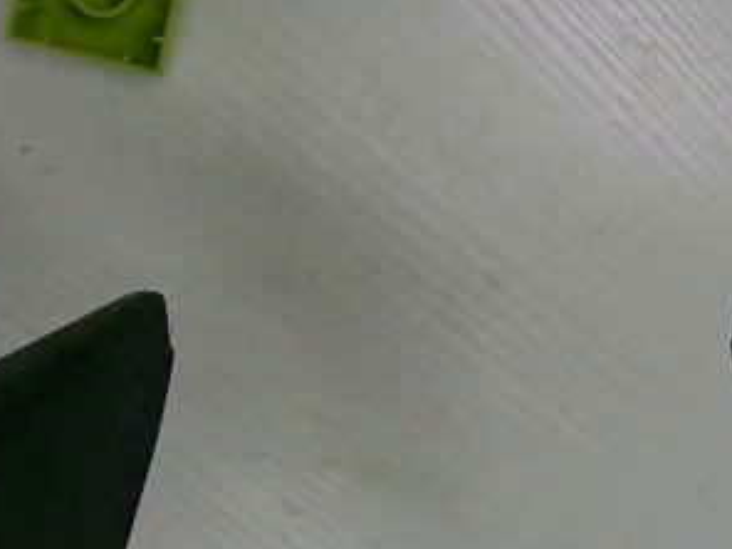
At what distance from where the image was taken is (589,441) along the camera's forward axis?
0.862 ft

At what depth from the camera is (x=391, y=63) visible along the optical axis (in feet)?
0.760

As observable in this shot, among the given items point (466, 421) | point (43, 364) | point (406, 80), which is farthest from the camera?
point (466, 421)

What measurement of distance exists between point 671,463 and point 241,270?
0.128 meters

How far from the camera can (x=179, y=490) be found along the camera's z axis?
0.254 m

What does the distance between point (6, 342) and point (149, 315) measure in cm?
10.6

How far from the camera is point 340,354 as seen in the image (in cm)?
24.9

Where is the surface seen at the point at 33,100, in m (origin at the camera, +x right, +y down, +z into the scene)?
(-0.074, -0.040, 0.227)

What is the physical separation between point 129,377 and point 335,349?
0.369 ft

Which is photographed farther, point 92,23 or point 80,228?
point 80,228

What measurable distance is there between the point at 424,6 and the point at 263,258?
2.83 inches

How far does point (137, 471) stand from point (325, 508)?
12.3 cm

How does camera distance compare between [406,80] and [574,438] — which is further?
[574,438]

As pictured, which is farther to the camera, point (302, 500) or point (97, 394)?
point (302, 500)

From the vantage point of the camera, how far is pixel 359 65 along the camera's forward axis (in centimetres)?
23.1

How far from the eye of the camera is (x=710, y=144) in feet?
0.803

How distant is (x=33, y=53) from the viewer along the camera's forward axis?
22.4 cm

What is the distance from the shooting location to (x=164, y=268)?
23.9cm

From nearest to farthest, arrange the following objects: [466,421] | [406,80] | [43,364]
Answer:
[43,364] → [406,80] → [466,421]

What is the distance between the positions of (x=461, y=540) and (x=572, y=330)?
0.064m

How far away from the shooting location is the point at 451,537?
265 mm

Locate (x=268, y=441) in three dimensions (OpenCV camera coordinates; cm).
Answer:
(-2.4, 4.1, 25.3)

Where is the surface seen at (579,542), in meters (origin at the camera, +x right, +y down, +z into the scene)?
(0.059, 0.073, 0.270)
